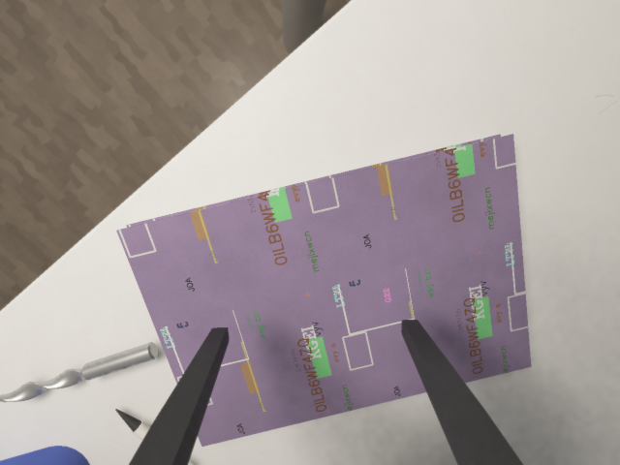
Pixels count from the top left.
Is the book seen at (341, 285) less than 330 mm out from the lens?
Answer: yes
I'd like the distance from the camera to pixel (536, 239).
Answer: Roughly 213 mm.
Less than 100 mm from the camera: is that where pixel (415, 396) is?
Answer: no
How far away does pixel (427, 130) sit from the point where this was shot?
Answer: I'd say 192 mm.
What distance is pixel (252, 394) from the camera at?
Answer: Approximately 214 mm.
